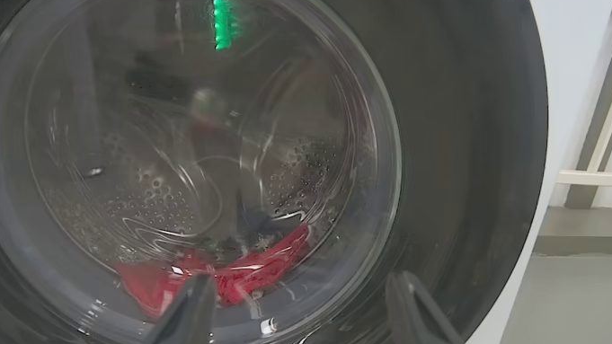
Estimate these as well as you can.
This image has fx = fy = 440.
depth of pixel <467, 200> (centimetres) = 32.5
more remote of pixel <556, 283> and pixel <506, 102> = pixel <556, 283>
estimated depth of pixel <232, 313> (centimetres) = 40.5
pixel <541, 271> to pixel <306, 236> dist (centimetres) = 117.7
